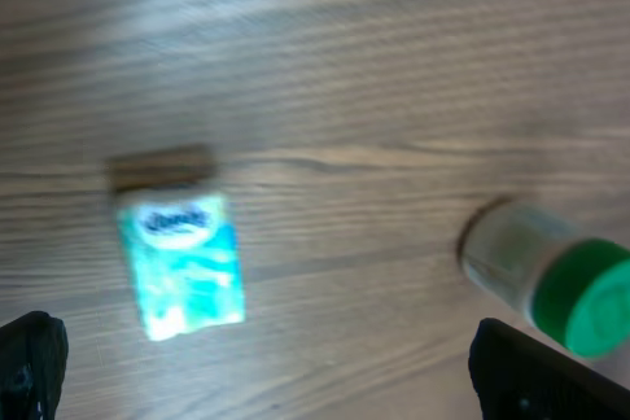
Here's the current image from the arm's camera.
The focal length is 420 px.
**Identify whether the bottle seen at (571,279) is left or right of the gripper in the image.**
right

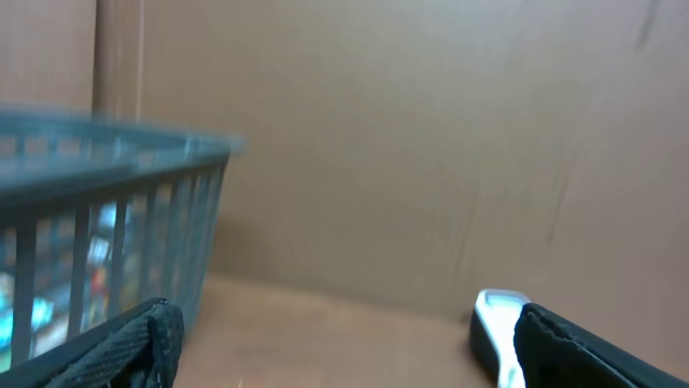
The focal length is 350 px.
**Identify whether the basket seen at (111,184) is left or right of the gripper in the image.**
left

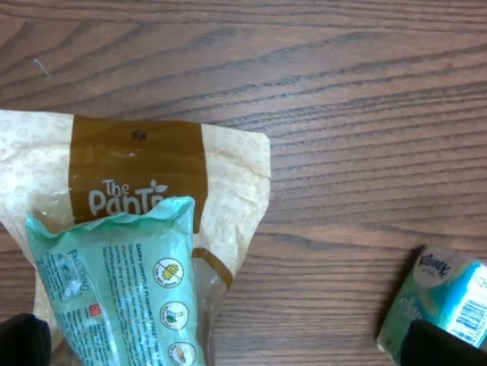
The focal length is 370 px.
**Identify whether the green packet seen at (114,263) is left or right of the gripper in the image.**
left

